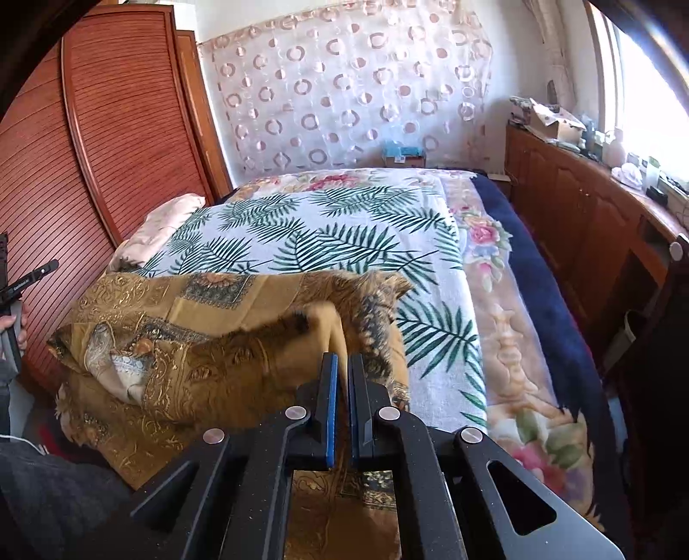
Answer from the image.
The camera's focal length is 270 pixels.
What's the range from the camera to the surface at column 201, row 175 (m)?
1.261 metres
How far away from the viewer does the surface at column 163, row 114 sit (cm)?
87.2 centimetres
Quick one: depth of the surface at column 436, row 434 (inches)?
2.8 inches
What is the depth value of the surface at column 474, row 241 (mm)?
751 millimetres
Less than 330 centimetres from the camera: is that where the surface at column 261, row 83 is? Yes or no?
yes
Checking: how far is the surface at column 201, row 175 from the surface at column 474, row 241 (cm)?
142.5 centimetres
